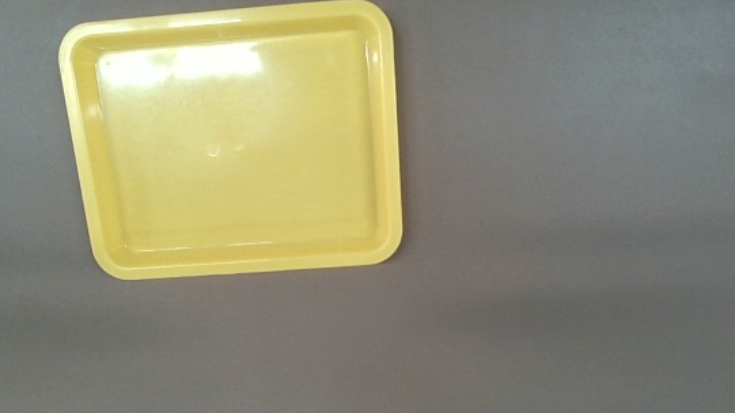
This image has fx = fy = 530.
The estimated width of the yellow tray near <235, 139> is 33.7 centimetres.
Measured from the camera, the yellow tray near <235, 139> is 56.5 centimetres away.
